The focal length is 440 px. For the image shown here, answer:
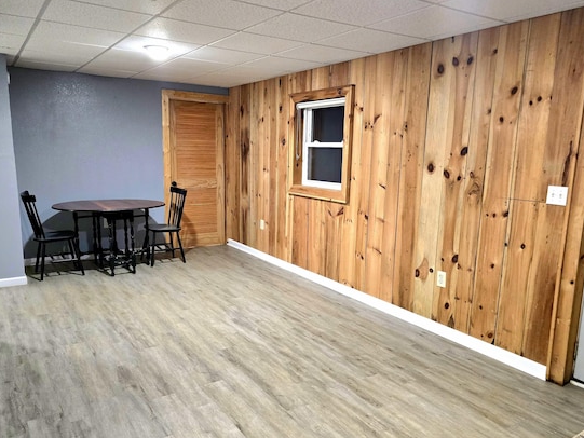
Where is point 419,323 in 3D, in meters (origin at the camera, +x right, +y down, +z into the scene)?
(1.08, 0.88, 3.70)

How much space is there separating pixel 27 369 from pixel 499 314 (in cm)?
321

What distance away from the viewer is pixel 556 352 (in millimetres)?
2763

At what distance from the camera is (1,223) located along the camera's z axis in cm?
428

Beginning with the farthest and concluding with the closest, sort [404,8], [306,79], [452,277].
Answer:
1. [306,79]
2. [452,277]
3. [404,8]

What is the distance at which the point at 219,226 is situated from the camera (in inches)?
261

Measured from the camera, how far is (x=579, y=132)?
2.60 metres

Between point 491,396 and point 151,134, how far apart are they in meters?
4.93

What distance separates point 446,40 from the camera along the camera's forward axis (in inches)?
132

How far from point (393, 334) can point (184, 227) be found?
3799mm

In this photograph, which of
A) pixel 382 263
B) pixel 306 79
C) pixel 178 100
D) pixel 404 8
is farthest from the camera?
pixel 178 100

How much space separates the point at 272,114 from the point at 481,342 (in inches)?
139

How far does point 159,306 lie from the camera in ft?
13.1

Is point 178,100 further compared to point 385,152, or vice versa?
point 178,100

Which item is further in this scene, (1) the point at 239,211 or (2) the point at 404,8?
(1) the point at 239,211

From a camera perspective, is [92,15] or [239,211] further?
[239,211]

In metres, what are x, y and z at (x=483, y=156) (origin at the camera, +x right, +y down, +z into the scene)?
(1.36, -0.44, 3.15)

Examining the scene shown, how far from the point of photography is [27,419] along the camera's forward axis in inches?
89.3

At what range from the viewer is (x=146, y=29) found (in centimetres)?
319

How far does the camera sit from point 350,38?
11.0ft

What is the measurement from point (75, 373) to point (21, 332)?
0.93 meters

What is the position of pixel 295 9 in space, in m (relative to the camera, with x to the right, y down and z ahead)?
(0.02, -1.27, 2.69)

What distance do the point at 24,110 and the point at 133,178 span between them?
1.42 metres
